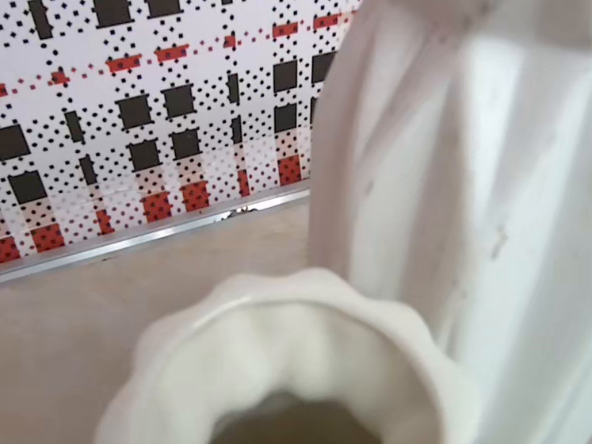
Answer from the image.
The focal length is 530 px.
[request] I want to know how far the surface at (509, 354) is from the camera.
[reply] The depth is 9.1 cm.
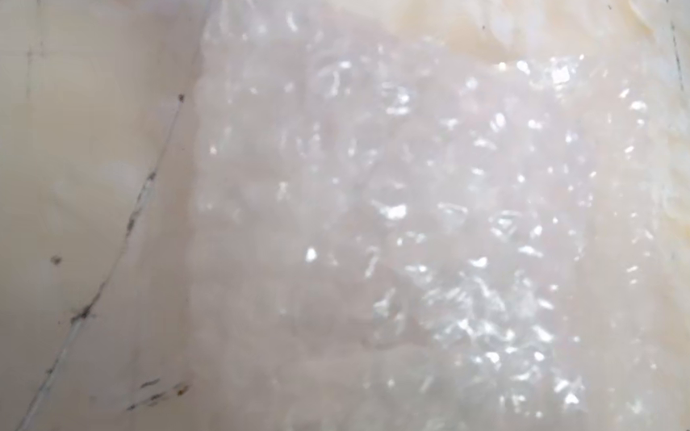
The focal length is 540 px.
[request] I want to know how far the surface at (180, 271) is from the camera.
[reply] The depth is 13.8 cm.
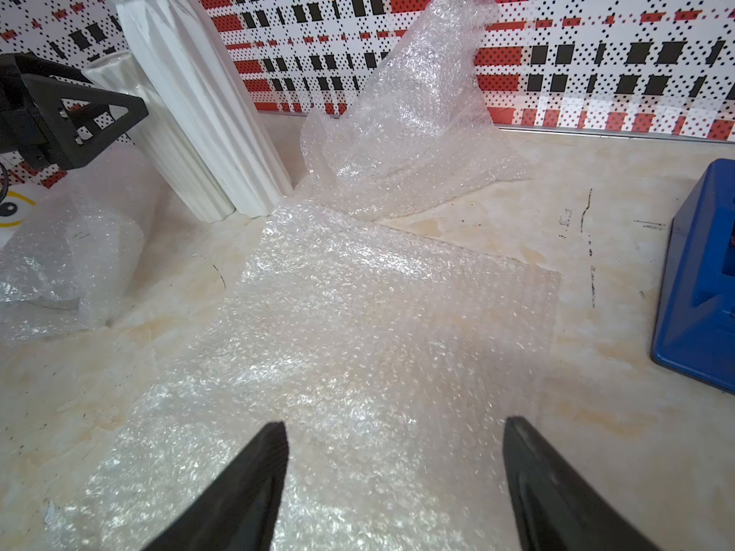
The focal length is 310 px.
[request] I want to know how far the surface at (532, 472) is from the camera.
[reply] The depth is 7.5 cm.
